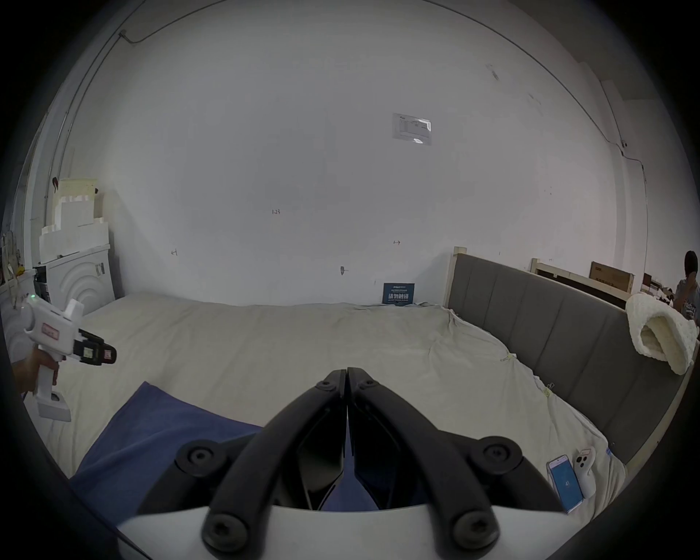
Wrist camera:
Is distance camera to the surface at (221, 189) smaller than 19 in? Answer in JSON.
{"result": false}
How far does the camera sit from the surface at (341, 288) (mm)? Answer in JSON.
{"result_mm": 1070}
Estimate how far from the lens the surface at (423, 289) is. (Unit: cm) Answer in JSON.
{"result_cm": 112.6}
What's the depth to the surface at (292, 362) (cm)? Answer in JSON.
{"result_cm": 56.4}
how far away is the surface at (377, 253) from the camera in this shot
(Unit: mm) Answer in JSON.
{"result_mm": 1046}
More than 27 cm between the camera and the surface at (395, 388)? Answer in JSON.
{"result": true}
